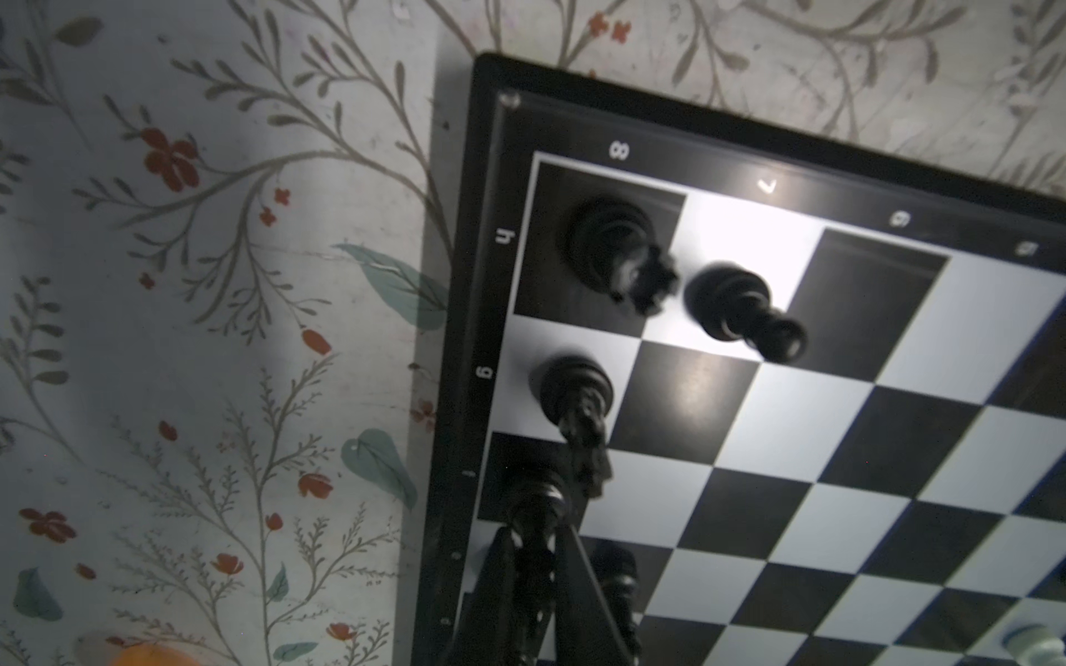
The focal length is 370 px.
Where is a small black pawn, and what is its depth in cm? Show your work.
Position in the image: (727, 294)
Edges: (705, 272), (783, 363)
Size in the image = √((783 - 705)² + (363 - 272)²) = 120 px
True size ≈ 2.6 cm
Distance = focal length · true size / size in the image = 370 · 2.6 / 120 = 8.0 cm
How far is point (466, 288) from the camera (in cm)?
8.6
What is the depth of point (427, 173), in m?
0.09
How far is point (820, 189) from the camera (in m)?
0.08
